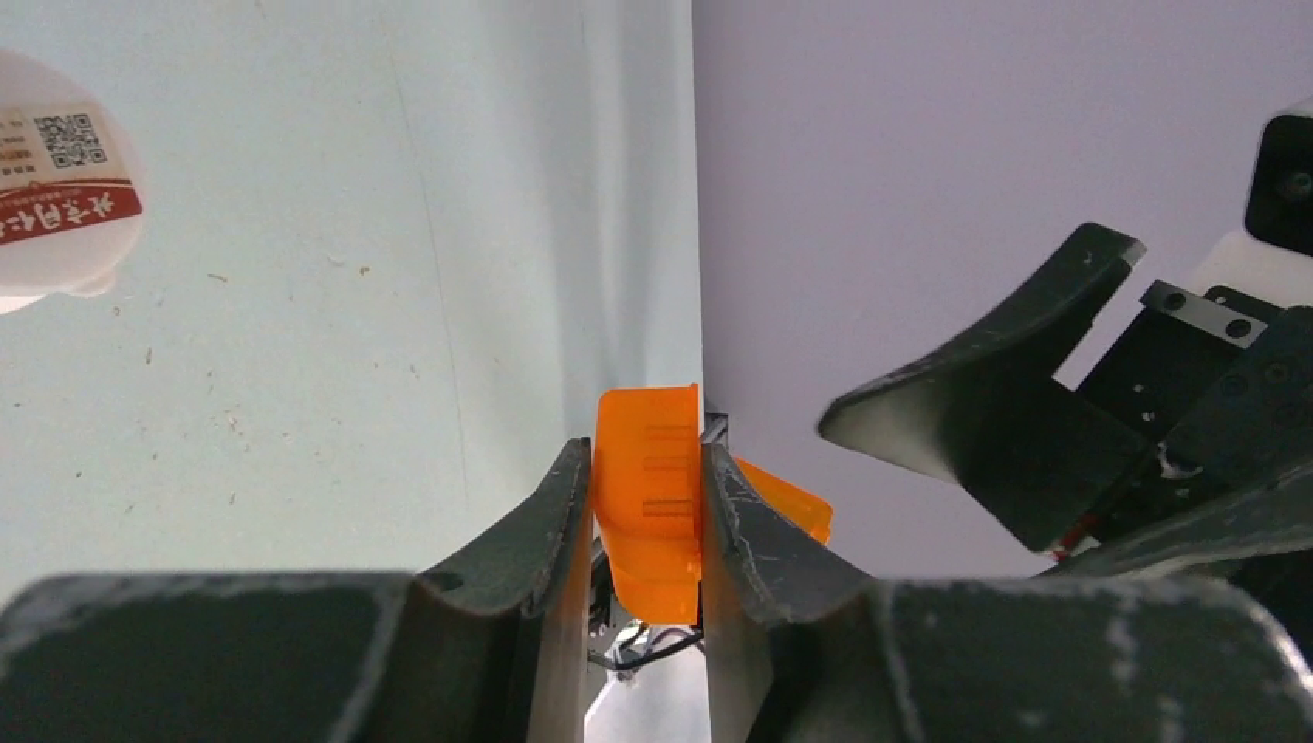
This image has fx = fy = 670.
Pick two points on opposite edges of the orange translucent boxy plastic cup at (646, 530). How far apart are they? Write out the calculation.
True span ~ 5.6 cm
Edge pixels: (646, 389), (646, 621)
Span in pixels = 621 - 389 = 232 px
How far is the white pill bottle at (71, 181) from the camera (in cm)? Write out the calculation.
True span ~ 3.7 cm
Edge pixels: (71, 81), (71, 294)
Span in pixels = 294 - 81 = 213 px
Distance = focal length * true span / span in pixels = 670 * 3.7 / 213 = 11.6 cm
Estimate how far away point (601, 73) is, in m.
0.51
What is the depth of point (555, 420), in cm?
47.8
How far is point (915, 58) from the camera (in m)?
0.68
